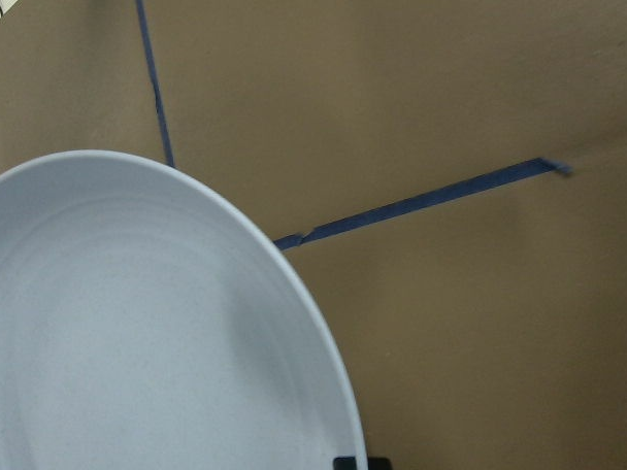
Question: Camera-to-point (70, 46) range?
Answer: Approx. 54.9 cm

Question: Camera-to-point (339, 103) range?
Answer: Approx. 36.0 cm

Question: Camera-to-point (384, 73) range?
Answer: Approx. 34.0 cm

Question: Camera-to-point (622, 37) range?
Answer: Approx. 26.2 cm

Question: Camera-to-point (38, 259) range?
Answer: Approx. 19.7 cm

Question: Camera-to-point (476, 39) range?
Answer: Approx. 30.5 cm

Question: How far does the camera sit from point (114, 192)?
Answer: Approx. 17.8 cm

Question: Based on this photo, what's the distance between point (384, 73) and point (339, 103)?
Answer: Approx. 4.0 cm

